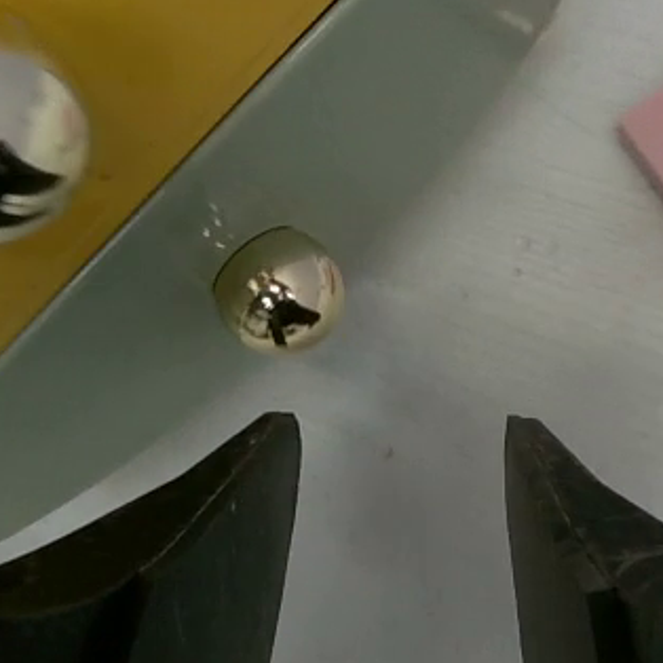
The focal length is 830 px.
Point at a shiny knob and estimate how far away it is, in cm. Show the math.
Position in the image: (281, 290)
Opposite edges: (238, 337), (324, 250)
Span in the image = sqrt((324 - 238)^2 + (337 - 250)^2) = 122 px
Actual span: about 2.0 cm
Depth = focal length * actual span / span in the image = 830 * 2.0 / 122 = 13.6 cm
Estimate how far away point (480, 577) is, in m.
0.193
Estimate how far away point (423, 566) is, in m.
0.196
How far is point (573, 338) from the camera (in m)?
0.194
